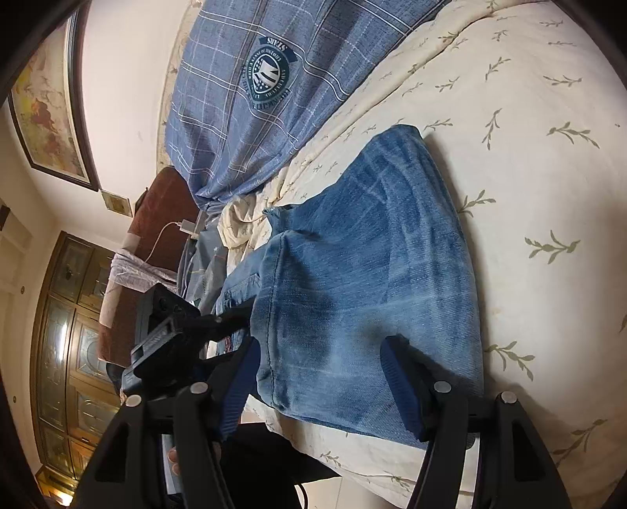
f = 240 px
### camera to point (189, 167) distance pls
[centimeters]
59.9 cm

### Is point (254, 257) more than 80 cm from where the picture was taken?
no

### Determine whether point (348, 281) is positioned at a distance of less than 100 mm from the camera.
no

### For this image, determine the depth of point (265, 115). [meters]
0.401 m

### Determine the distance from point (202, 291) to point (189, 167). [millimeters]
382 mm

